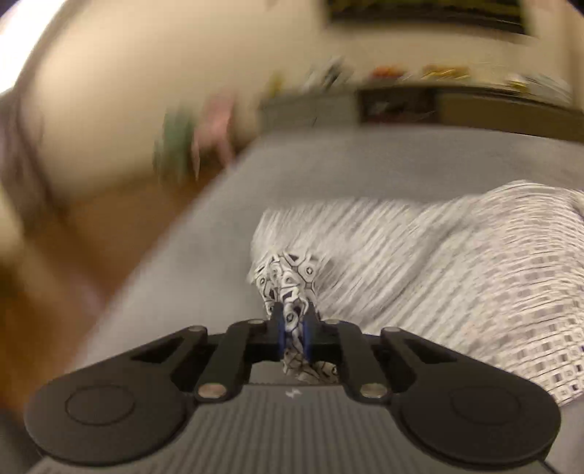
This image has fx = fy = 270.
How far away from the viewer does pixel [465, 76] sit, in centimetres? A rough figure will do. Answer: It's about 126 centimetres away.
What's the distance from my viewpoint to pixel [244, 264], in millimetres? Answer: The camera is 288 millimetres from pixel [244, 264].
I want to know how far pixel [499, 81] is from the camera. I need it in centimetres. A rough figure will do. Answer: It's about 109 centimetres away.
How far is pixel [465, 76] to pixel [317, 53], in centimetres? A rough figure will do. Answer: About 100 centimetres.
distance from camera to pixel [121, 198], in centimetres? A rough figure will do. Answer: Roughly 204 centimetres.
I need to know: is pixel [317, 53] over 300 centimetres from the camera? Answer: No.
